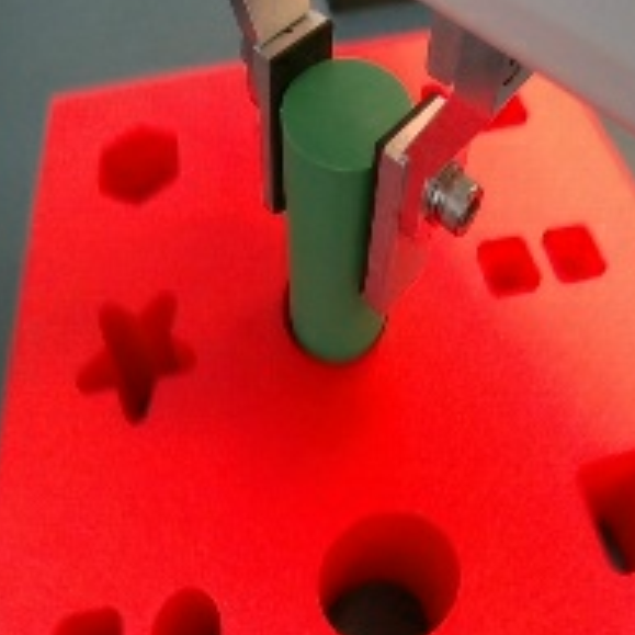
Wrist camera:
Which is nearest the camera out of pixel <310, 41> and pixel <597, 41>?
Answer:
pixel <597, 41>
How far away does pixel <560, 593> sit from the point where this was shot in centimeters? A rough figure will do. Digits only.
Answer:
13
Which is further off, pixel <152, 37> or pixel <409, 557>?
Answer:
pixel <152, 37>
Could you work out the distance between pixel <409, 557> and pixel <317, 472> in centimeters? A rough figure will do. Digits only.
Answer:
3
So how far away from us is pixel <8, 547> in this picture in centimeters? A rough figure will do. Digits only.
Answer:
14
